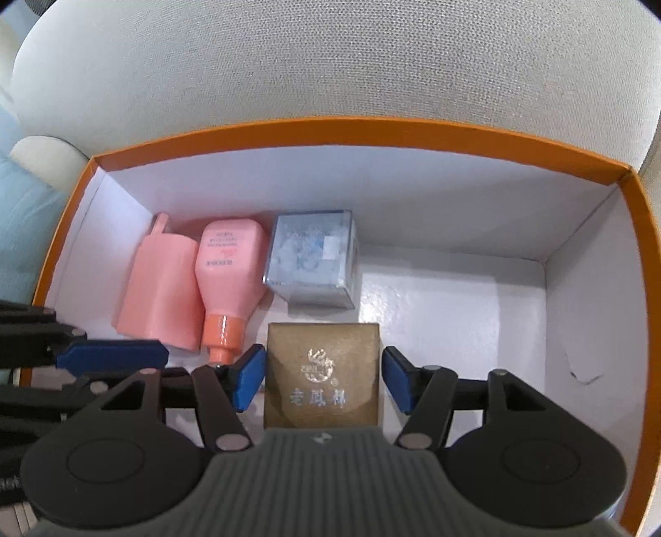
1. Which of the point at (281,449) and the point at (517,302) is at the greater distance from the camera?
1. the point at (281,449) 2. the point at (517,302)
2
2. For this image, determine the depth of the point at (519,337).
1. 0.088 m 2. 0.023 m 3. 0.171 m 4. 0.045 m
3
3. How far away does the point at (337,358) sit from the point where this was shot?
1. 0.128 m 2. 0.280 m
1
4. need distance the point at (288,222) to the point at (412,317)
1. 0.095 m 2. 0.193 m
1
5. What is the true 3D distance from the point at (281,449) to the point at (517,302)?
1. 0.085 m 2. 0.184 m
2
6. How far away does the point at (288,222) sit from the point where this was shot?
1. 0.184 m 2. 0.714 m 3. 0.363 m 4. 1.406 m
1
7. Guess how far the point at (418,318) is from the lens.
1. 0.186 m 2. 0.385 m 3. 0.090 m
1
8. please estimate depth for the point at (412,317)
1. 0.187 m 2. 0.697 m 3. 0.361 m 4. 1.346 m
1
